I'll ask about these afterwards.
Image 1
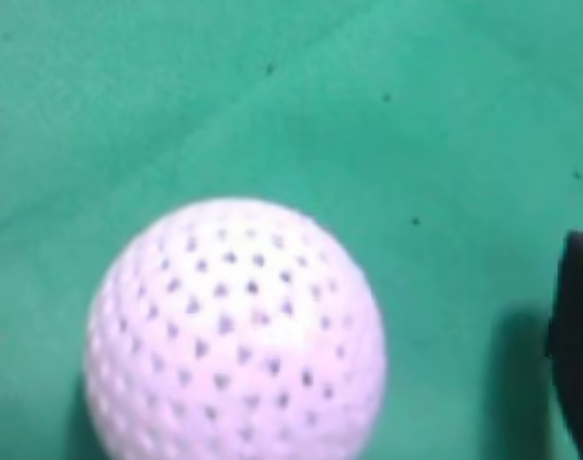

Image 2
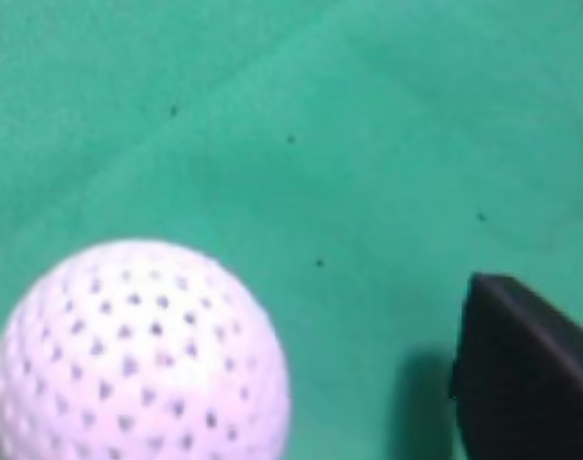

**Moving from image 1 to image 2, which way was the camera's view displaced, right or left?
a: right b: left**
a

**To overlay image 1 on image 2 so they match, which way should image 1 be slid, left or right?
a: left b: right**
a

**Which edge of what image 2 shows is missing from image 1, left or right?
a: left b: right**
b

